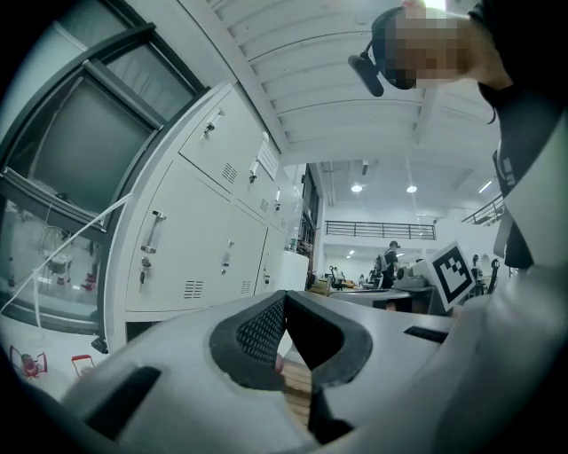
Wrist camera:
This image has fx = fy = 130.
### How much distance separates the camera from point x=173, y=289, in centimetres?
31.3 centimetres

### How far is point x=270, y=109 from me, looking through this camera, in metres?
1.428 metres

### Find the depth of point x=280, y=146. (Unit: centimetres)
187.1 centimetres

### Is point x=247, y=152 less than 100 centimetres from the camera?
Yes

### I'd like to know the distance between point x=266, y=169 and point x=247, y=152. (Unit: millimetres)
198 millimetres

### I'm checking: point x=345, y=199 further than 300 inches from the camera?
No

